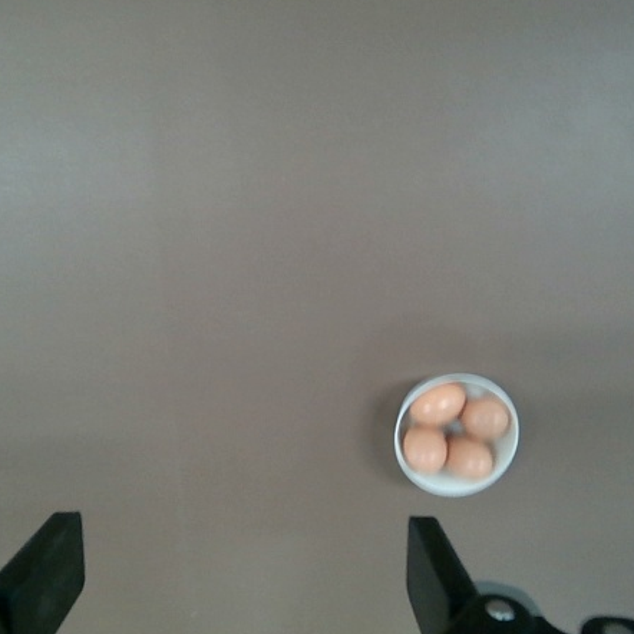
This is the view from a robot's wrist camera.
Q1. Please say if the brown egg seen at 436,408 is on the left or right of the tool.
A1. Right

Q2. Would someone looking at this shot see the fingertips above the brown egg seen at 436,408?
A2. No

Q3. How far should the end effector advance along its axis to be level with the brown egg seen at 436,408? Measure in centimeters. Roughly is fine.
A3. 36 cm

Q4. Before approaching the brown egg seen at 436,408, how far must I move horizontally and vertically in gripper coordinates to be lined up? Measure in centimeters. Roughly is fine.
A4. Right by 16 cm / down by 6 cm

